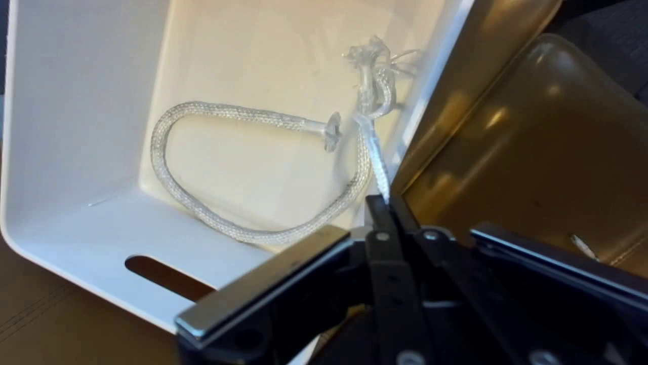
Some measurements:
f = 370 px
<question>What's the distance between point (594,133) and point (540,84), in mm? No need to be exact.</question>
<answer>68 millimetres.</answer>
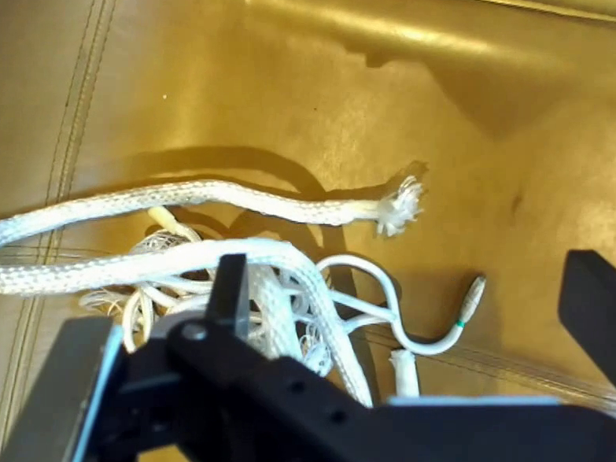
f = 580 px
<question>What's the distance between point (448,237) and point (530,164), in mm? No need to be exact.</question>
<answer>66 millimetres.</answer>
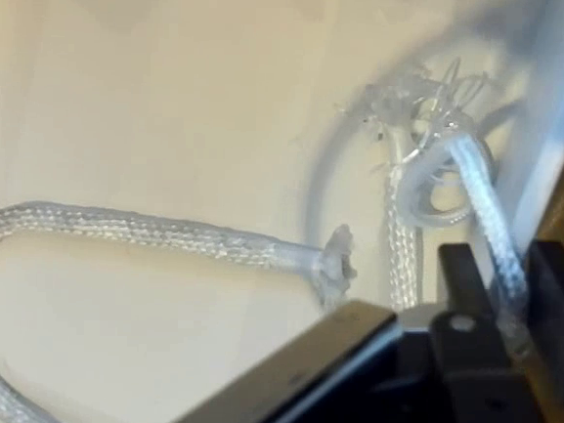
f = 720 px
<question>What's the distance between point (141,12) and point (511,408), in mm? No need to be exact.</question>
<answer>243 millimetres.</answer>
